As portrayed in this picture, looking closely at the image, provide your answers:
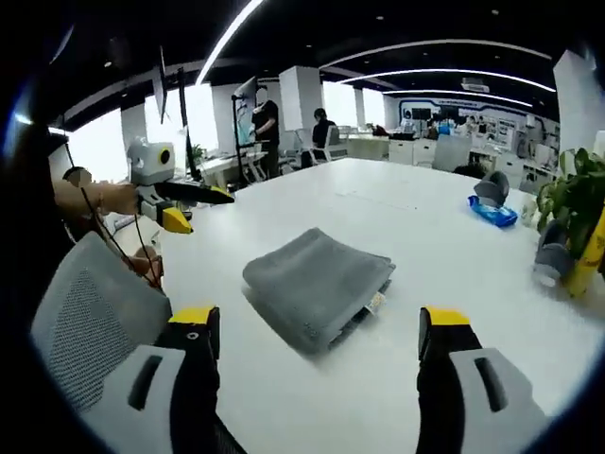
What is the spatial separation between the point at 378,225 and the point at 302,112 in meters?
4.324

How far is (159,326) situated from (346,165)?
43.12 inches

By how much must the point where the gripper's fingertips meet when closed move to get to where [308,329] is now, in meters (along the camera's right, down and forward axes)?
(-0.017, 0.072, 0.080)

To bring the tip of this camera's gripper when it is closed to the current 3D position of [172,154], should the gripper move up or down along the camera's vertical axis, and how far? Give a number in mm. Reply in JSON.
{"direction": "up", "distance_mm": 162}

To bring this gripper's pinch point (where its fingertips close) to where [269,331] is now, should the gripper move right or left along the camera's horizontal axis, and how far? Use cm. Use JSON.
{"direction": "left", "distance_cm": 7.0}

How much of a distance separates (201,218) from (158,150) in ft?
1.472

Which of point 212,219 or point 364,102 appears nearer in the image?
point 212,219

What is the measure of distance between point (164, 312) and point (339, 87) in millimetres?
6473

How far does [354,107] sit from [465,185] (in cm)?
599.6

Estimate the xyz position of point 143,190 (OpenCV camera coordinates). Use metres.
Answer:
(-0.254, -0.044, 0.214)

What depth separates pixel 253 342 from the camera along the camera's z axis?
8.55 inches

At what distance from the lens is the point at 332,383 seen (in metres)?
0.162

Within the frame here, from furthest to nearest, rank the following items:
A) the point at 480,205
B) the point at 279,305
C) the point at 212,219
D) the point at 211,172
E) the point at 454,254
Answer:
the point at 211,172, the point at 212,219, the point at 480,205, the point at 454,254, the point at 279,305

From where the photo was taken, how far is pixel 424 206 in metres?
0.523

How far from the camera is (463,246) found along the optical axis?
33.4 centimetres

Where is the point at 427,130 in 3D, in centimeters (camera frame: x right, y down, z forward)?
(204.3, -159.8, 290.4)

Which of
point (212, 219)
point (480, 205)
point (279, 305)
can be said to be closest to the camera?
point (279, 305)

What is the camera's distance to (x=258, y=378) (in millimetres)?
170

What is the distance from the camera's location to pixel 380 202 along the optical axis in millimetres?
582

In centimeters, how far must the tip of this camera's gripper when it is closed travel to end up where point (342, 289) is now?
14.0

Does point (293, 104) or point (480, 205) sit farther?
point (293, 104)

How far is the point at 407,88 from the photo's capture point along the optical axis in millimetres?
5058

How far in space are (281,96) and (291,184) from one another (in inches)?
177.80

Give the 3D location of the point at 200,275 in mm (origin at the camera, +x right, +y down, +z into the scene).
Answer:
(-229, 113, 347)

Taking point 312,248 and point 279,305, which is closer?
point 279,305

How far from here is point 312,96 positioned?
4.053 m

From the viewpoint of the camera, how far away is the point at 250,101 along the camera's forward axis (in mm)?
1653
